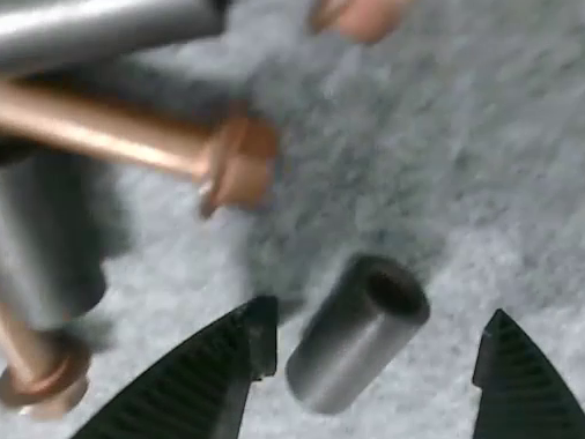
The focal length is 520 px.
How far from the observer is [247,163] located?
0.258 ft

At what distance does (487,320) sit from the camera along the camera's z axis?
12.1 cm

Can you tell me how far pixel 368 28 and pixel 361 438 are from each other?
0.12 m

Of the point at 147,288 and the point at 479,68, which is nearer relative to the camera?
the point at 479,68

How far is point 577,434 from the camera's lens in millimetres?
78

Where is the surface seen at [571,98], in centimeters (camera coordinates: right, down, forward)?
(4.7, -2.1, 8.7)

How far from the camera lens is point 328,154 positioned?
95 millimetres

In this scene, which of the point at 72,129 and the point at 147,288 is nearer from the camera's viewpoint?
the point at 72,129

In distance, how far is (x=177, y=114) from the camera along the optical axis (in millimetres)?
91

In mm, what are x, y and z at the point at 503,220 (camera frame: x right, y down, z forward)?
(42, 0, 103)

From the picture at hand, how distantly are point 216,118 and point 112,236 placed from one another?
0.04 m

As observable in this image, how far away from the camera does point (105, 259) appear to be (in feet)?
0.37

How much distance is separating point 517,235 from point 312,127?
0.05 meters

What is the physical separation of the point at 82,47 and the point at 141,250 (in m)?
0.05

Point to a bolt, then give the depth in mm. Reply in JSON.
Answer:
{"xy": [108, 131], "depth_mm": 81}

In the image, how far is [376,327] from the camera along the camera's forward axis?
0.10 metres

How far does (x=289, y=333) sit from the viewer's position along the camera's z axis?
4.86 inches
